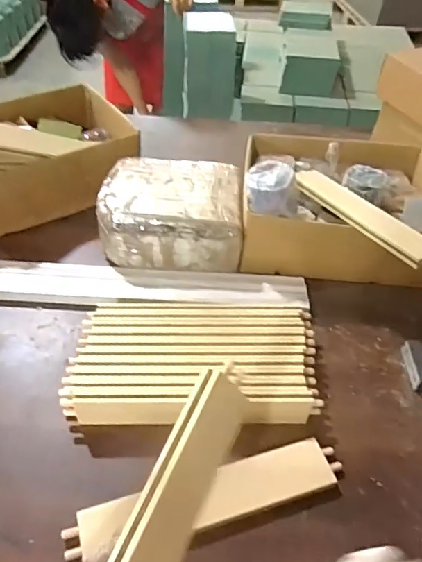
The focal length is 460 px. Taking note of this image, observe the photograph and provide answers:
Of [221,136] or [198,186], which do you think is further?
[221,136]

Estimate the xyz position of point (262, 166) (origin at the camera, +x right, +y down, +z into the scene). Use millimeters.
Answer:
(78, -173, 703)

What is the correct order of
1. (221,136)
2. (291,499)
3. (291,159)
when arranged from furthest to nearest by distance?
(221,136) → (291,159) → (291,499)

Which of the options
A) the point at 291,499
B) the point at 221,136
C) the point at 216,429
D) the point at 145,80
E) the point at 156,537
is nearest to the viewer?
the point at 156,537

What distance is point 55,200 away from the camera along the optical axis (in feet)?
2.688

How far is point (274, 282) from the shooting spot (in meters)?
0.746

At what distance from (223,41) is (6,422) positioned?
3.650 feet

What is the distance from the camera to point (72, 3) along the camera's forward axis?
1.354m

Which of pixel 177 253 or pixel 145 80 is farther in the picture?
pixel 145 80

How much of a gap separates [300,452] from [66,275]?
1.438ft

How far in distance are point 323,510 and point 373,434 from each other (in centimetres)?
11.8

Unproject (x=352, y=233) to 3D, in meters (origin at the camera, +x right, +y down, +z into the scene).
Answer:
(0.211, -0.071, 0.697)

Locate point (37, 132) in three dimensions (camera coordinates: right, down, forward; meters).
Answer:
(-0.321, -0.274, 0.845)

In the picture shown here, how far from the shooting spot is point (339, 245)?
0.713m

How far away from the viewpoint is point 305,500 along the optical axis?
0.526 metres

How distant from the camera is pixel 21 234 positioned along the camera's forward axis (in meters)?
0.815

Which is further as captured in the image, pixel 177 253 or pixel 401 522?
pixel 177 253

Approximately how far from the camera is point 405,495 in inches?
21.44

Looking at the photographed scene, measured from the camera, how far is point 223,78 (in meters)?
1.327

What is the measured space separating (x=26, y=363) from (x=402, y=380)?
0.517 m

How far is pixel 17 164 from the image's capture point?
741 millimetres

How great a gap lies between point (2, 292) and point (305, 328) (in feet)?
1.519

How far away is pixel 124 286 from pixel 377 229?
1.274 feet
